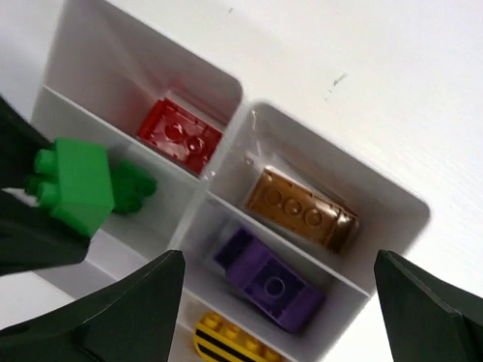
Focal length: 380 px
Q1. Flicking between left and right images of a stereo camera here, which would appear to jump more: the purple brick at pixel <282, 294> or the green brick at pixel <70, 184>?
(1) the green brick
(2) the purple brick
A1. 1

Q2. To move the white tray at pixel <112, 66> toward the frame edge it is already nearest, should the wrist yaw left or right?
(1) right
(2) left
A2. 1

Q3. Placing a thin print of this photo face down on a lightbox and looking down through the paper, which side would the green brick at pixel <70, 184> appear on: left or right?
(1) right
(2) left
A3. 1

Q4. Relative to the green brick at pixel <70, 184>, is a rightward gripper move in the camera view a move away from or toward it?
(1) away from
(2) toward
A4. 1

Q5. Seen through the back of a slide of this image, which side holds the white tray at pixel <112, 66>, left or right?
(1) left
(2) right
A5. 2

